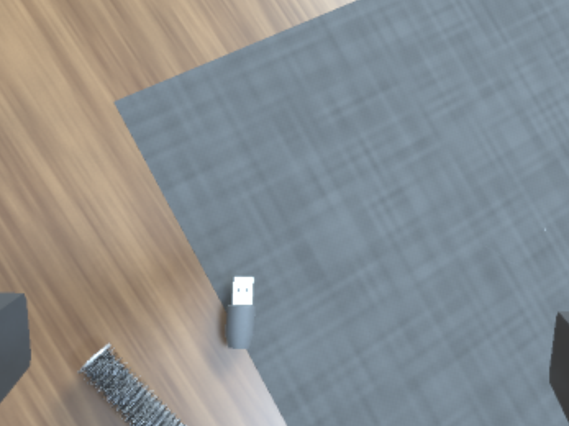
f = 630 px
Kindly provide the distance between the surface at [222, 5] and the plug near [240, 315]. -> Close to 14.8 centimeters.
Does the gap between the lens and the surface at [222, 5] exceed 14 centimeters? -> Yes.
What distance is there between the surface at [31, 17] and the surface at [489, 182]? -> It's about 23.0 centimeters.
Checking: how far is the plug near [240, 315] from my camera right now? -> It's about 27.3 centimeters away.
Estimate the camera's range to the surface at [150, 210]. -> Its depth is about 28.7 centimeters.
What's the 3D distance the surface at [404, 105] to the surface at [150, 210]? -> About 13.3 centimeters apart.
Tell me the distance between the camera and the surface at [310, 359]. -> Roughly 28.7 centimeters from the viewpoint.
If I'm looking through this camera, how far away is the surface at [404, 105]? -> 31.3 centimeters or so.
